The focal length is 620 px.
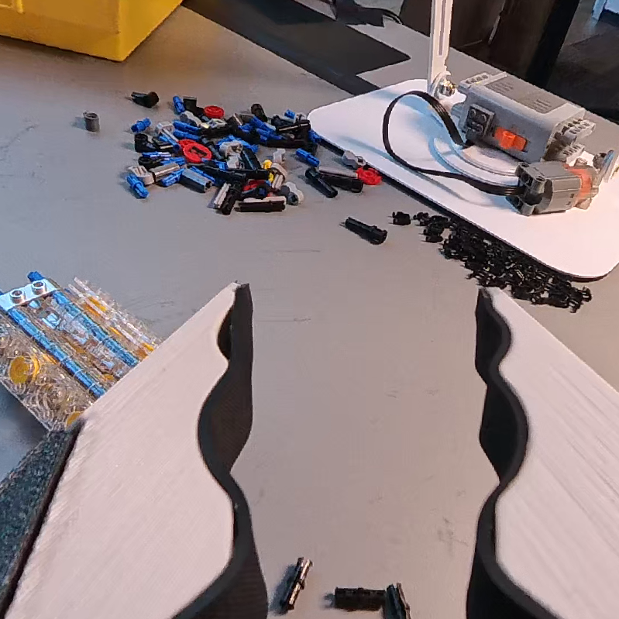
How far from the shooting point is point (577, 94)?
8.224 ft

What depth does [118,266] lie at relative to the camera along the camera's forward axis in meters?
0.299

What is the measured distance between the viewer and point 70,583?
71 millimetres

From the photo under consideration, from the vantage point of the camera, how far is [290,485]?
0.718ft

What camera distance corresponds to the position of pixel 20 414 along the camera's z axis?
0.230 metres

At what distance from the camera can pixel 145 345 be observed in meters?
0.232

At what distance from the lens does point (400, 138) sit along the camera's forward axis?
1.424ft

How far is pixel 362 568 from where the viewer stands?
197mm

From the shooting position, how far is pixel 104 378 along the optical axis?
0.220 meters
